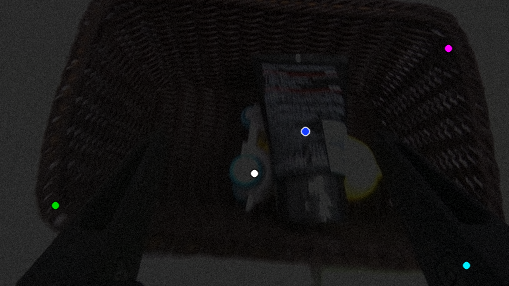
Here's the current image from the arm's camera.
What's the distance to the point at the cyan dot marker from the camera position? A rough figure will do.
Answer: Roughly 7 cm.
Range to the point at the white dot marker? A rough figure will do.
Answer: Roughly 22 cm.
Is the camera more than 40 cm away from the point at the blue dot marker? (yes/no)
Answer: No.
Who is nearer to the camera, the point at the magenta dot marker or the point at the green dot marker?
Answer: The point at the green dot marker.
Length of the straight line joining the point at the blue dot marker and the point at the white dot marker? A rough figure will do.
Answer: Roughly 5 cm.
